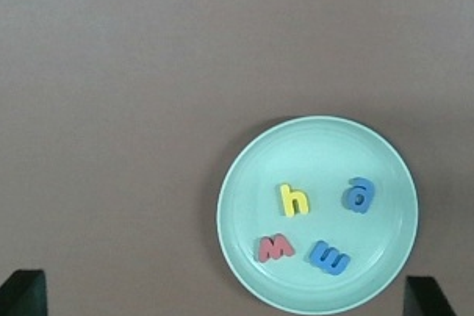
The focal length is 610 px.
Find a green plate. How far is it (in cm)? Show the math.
Location: (310, 155)
Endpoints: (218, 215), (416, 215)
Apparent size = 416 - 218 = 198 px
True size ≈ 19.8 cm
Distance = focal length · true size / apparent size = 610 · 19.8 / 198 = 61.0 cm
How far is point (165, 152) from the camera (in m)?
0.608
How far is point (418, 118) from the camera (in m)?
0.626
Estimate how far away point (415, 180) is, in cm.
62.8
